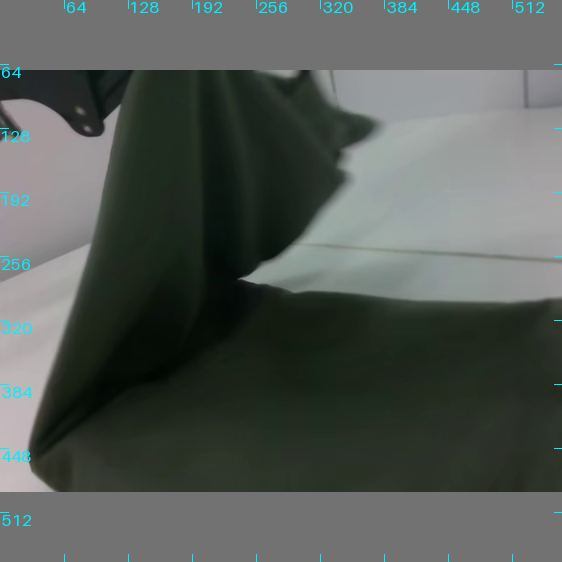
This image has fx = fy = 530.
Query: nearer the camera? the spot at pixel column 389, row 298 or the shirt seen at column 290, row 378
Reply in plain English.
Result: Out of the spot at pixel column 389, row 298 and the shirt seen at column 290, row 378, closest to the camera is the shirt seen at column 290, row 378.
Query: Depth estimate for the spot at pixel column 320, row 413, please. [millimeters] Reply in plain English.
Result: Measured from the camera, the spot at pixel column 320, row 413 is 301 millimeters away.
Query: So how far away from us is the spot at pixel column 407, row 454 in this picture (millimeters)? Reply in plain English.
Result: The estimated depth of the spot at pixel column 407, row 454 from the camera is 257 millimeters.
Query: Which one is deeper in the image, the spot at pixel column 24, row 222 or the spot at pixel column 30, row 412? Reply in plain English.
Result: Comparing how far the spot at pixel column 30, row 412 and the spot at pixel column 24, row 222 are from the camera, the farther is the spot at pixel column 24, row 222.
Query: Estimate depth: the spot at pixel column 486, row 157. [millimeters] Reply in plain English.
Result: Measured from the camera, the spot at pixel column 486, row 157 is 723 millimeters away.
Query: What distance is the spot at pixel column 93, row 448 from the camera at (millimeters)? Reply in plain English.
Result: The camera sees the spot at pixel column 93, row 448 at a depth of 315 millimeters.
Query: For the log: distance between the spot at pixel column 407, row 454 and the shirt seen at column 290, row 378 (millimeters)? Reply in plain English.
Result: distance from the spot at pixel column 407, row 454 to the shirt seen at column 290, row 378 is roughly 102 millimeters
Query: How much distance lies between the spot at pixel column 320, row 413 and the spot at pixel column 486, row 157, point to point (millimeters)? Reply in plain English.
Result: The segment joining the spot at pixel column 320, row 413 and the spot at pixel column 486, row 157 has a length of 547 millimeters.
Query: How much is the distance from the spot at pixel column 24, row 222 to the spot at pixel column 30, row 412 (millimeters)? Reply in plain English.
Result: The spot at pixel column 24, row 222 and the spot at pixel column 30, row 412 are 462 millimeters apart.
